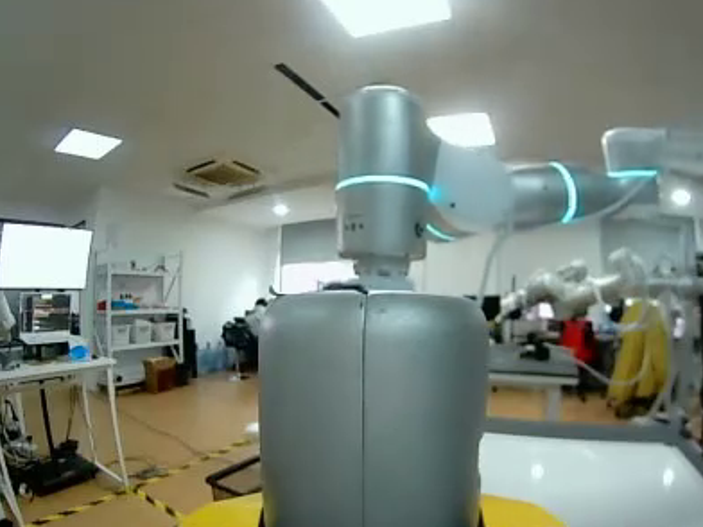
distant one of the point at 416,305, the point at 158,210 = The point at 158,210.
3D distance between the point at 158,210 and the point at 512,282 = 4.77 metres.
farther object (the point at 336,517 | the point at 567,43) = The point at 567,43.
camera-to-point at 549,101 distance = 2.53 metres.
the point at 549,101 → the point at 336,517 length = 3.22 metres.
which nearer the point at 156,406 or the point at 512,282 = The point at 156,406.
